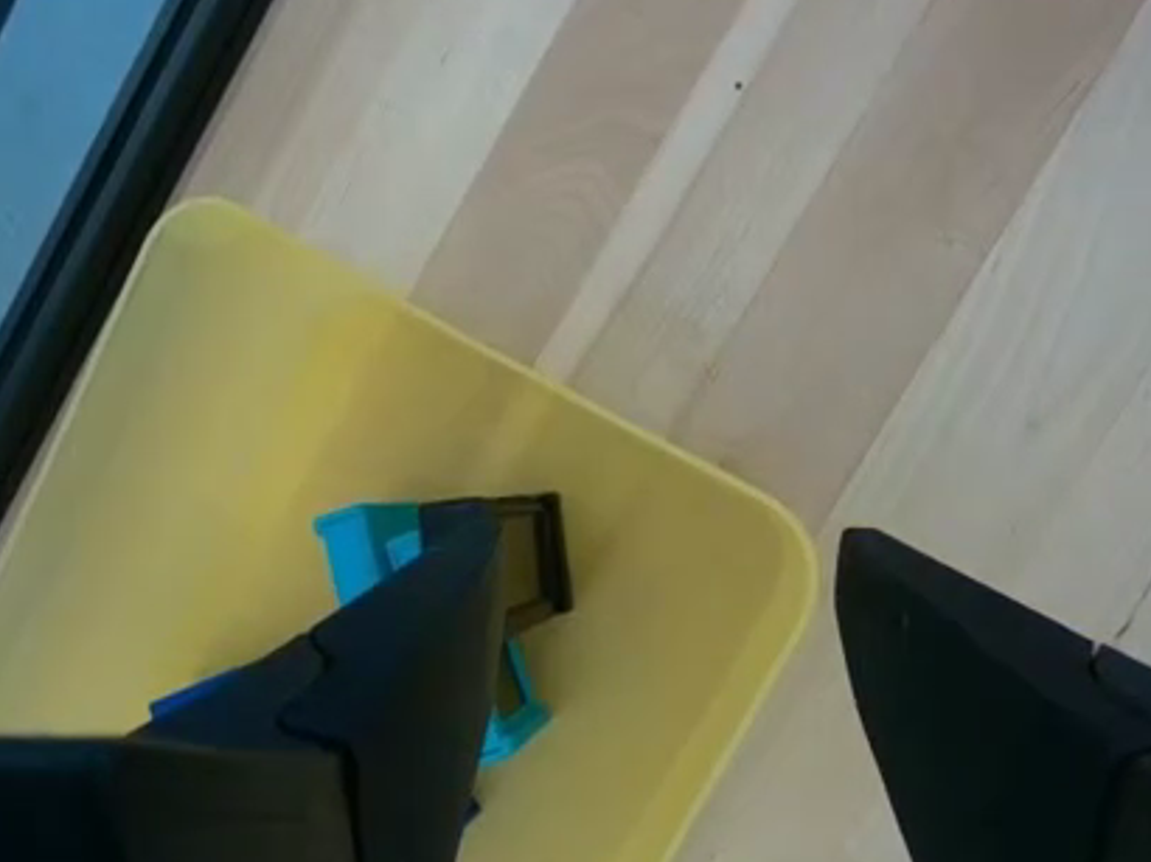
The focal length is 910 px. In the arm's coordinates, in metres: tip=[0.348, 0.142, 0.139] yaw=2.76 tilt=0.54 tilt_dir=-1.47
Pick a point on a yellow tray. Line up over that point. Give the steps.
Yellow tray: pixel (284, 397)
Going straight down, the gripper lands at: (766, 538)
Gap right in the picture ≈ -0.152 m
Gap up in the picture ≈ 0.045 m
Picture right, in the arm's axes = (cos(yaw), sin(yaw)) = (cos(2.76), sin(2.76)) = (-0.928, 0.372)
Picture up, in the arm's axes = (-sin(yaw), cos(yaw)) = (-0.372, -0.928)
Move = gap right × picture right + gap up × picture up = -0.152 × (-0.928, 0.372) + 0.045 × (-0.372, -0.928) = (0.124, -0.098) m
Target = tip + move = (0.348, 0.142) + (0.124, -0.098) = (0.472, 0.044) m
Distance to move = √(0.124² + (-0.098)²) = 0.158 m
Lined up before moving (within 0.02 m)? 0.158 ≥ 0.02, so no
